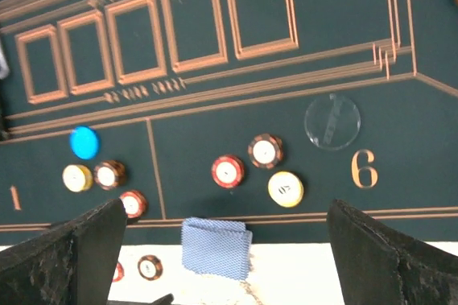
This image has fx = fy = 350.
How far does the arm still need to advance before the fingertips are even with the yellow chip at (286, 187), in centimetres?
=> roughly 16.8 cm
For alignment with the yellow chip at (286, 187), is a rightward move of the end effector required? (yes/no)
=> yes
